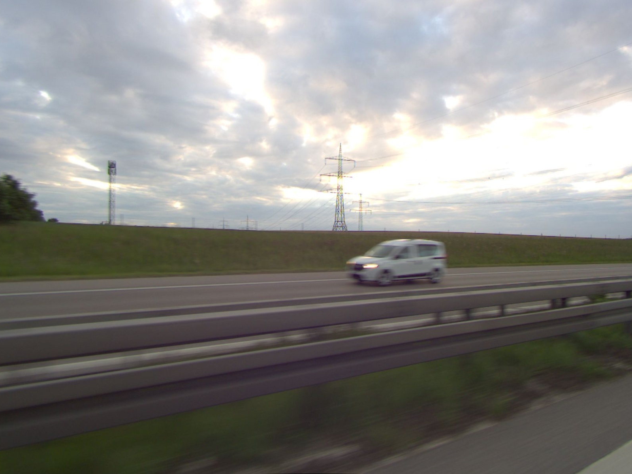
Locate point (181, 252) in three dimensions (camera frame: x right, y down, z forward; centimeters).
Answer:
(-780, 89, 2250)

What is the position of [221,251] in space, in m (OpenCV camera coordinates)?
(-5.87, 0.87, 24.10)

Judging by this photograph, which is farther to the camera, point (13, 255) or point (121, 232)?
point (121, 232)

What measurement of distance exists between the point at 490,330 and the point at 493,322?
113 millimetres

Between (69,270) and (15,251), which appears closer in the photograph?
(69,270)

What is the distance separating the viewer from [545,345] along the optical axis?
4.95 metres

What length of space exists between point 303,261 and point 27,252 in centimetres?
1431

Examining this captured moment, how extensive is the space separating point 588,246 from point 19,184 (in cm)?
5556

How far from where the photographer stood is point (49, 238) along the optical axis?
821 inches

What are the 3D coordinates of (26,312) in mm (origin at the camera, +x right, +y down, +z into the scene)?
(-6546, 1647, 8734)

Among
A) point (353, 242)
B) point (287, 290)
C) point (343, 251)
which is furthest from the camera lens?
point (353, 242)

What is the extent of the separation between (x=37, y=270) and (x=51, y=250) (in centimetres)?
357

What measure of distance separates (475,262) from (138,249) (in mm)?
17611

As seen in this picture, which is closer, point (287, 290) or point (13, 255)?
point (287, 290)

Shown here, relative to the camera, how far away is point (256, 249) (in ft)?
84.2

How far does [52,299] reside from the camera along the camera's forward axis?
1056 centimetres

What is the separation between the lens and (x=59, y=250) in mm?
19684

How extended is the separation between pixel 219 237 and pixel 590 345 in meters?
23.2

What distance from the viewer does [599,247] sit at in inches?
1874

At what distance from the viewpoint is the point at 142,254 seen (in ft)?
68.1

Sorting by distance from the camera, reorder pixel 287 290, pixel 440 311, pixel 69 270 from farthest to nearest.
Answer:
pixel 69 270
pixel 287 290
pixel 440 311

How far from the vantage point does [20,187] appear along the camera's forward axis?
24663mm

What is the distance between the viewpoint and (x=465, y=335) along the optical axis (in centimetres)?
392
